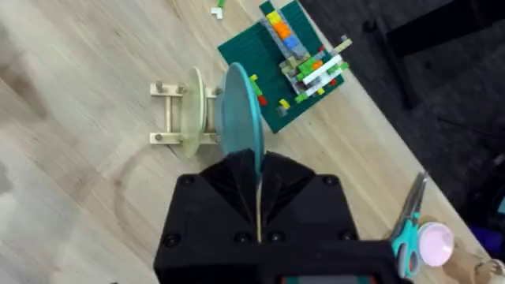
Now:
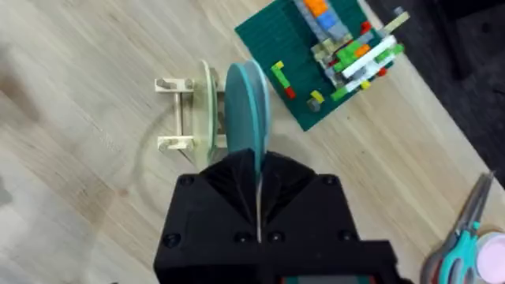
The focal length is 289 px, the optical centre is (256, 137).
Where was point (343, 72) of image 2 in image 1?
[303, 79]
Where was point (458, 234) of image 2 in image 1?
[403, 223]
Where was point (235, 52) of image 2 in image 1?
[217, 66]
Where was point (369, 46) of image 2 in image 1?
[322, 62]
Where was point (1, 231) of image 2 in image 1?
out of view
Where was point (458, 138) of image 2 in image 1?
[399, 143]
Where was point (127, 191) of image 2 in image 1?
[120, 181]
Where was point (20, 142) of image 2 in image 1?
[25, 135]
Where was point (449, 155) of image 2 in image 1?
[392, 156]
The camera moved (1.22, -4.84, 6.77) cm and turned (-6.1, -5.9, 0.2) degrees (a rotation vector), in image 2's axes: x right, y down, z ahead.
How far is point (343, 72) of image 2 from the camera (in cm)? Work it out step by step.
Same point in image 1: (303, 79)
Lens distortion: small
Without the rotation = (303, 79) rotated by (6.1, 5.9, -0.2) degrees = (336, 44)
Parallax in y = 44 - 72 = -28 px
Pixels from centre = 44 - 137 = -93 px
Depth = (focal length · move down - pixels from centre · move ahead) / parallax = (289 · (-4.84) - (-93) · 6.77) / (-28) = (-1398.76 - (-629.61)) / (-28) = -769.15 / (-28) = 27.5 cm
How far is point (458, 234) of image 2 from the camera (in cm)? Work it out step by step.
Same point in image 1: (403, 223)
Lens distortion: small
Without the rotation = (403, 223) rotated by (6.1, 5.9, -0.2) degrees = (438, 194)
Parallax in y = 194 - 234 = -40 px
Pixels from centre = 194 - 137 = 57 px
Depth = (focal length · move down - pixels from centre · move ahead) / parallax = (289 · (-4.84) - 57 · 6.77) / (-40) = (-1398.76 - 385.89) / (-40) = -1784.65 / (-40) = 44.6 cm
